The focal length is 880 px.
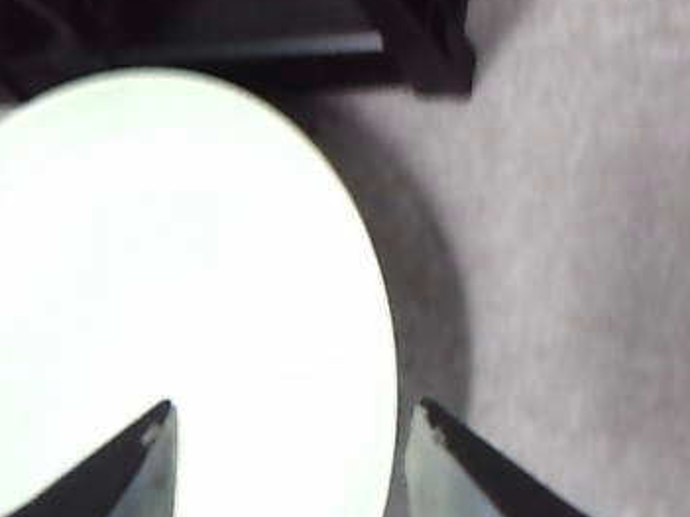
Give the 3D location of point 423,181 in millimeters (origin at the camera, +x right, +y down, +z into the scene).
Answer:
(22, -22, 254)

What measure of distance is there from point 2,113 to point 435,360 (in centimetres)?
20.5

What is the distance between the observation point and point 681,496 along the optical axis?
0.680 ft

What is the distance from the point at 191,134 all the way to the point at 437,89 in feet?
0.266

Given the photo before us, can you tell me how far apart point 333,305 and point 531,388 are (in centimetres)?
6.2

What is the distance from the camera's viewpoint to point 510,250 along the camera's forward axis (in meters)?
0.238

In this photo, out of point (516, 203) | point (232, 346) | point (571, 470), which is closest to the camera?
point (571, 470)

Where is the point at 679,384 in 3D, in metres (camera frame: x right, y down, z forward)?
(0.078, 0.029, 0.213)

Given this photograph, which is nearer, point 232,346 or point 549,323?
point 549,323

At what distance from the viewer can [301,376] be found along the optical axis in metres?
0.255

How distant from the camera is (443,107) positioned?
0.257 m

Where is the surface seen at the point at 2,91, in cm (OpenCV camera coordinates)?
(-12.8, -6.3, 32.7)

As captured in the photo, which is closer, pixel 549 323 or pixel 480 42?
pixel 549 323

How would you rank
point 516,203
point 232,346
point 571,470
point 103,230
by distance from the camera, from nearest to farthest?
1. point 571,470
2. point 516,203
3. point 232,346
4. point 103,230

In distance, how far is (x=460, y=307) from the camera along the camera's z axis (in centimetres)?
24.0

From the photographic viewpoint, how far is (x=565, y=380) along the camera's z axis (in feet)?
0.735

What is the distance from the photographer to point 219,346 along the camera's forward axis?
0.886 ft

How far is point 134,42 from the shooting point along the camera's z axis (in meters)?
0.295

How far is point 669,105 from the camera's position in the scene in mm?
229

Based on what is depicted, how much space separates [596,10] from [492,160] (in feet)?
0.159

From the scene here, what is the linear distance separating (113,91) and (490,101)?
0.118 metres

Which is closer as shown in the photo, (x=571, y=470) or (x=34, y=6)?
(x=571, y=470)

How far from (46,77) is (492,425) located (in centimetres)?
19.8
